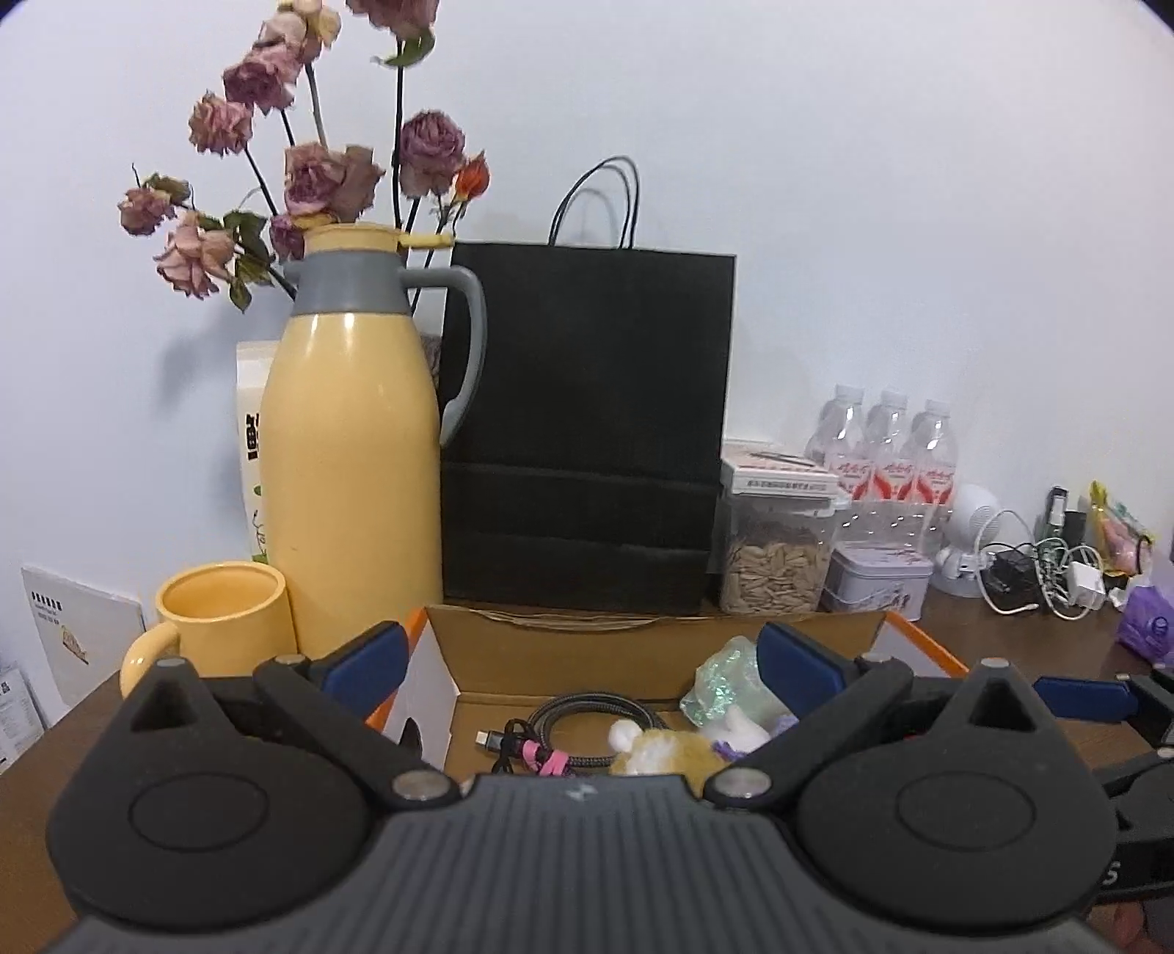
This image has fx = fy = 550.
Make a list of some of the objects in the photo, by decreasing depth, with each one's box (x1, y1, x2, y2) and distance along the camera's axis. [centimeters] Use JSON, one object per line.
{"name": "plastic water bottle", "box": [805, 385, 871, 500], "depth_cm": 55.1}
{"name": "plastic water bottle", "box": [903, 400, 958, 556], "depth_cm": 54.9}
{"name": "black paper bag", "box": [440, 243, 734, 613], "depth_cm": 48.1}
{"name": "clear plastic jar", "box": [721, 493, 850, 613], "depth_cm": 47.3}
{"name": "dried rose", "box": [327, 145, 384, 222], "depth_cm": 35.2}
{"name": "dried rose", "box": [270, 214, 305, 261], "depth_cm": 35.0}
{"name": "dried rose", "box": [400, 111, 465, 197], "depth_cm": 34.6}
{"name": "open cardboard box", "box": [384, 605, 966, 781], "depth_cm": 33.6}
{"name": "dried rose", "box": [189, 92, 253, 156], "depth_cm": 32.3}
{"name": "dried rose", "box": [453, 150, 490, 202], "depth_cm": 32.3}
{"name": "dried rose", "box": [155, 211, 234, 299], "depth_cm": 32.0}
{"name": "dried rose", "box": [285, 142, 346, 216], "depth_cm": 32.0}
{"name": "black coiled cable", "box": [528, 691, 667, 769], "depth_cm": 30.9}
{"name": "yellow mug", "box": [120, 561, 298, 696], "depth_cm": 26.6}
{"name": "plush toy", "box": [608, 719, 728, 797], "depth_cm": 18.2}

